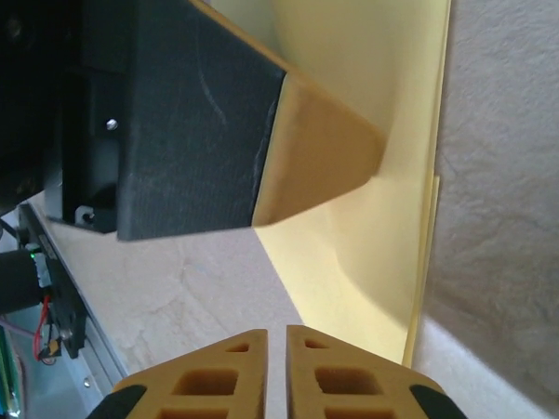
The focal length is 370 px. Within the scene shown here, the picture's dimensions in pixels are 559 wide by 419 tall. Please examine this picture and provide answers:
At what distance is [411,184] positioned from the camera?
3.95 inches

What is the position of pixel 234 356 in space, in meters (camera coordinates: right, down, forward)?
(-0.009, 0.030, 0.074)

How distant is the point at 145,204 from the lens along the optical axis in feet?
0.278

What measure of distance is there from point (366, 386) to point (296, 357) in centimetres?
1.5

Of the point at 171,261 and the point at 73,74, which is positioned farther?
the point at 171,261

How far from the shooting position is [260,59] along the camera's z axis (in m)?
0.072

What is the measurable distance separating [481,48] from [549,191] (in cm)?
3.6

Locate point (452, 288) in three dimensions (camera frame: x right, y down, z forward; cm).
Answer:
(4.6, 2.1, 9.6)

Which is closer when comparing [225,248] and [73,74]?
[73,74]

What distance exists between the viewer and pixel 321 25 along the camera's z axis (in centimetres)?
11.3

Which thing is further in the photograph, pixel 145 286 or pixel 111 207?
pixel 145 286

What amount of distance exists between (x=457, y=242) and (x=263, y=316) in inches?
3.41

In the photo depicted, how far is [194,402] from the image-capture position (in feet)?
0.194

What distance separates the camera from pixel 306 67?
120 mm

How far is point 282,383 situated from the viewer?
0.151 m

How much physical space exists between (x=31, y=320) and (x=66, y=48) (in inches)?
19.01

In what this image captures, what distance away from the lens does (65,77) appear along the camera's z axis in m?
0.080

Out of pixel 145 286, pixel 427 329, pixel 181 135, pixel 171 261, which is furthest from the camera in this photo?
pixel 145 286

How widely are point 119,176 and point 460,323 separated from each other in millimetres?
93

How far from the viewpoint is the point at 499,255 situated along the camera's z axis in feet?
0.287

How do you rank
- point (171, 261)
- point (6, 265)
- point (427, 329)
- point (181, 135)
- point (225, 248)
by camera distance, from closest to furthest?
point (181, 135), point (427, 329), point (225, 248), point (171, 261), point (6, 265)

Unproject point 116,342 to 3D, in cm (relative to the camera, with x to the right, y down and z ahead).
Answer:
(-12.8, 10.5, 28.5)

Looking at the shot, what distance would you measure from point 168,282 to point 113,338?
0.402ft
